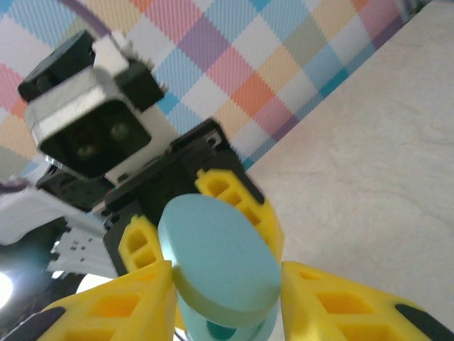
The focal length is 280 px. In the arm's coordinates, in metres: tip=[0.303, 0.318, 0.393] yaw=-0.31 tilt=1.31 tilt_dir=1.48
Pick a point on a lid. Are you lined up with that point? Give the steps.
Lid: pixel (220, 249)
Spot straight below the gripper: (228, 276)
Offset right in the image ≈ -0.002 m
Offset up in the image ≈ 0.010 m
Image right, in the arm's axes = (cos(yaw), sin(yaw)) = (cos(-0.31), sin(-0.31)) = (0.952, -0.305)
Image up, in the arm's axes = (-sin(yaw), cos(yaw)) = (0.305, 0.952)
Move = offset right × image right + offset up × image up = -0.002 × (0.952, -0.305) + 0.010 × (0.305, 0.952) = (0.001, 0.010) m
New position = tip + move = (0.303, 0.318) + (0.001, 0.010) = (0.304, 0.328) m
Distance to move = √(0.001² + 0.010²) = 0.010 m
Lined up (within 0.02 m)? 0.010 < 0.02, so yes
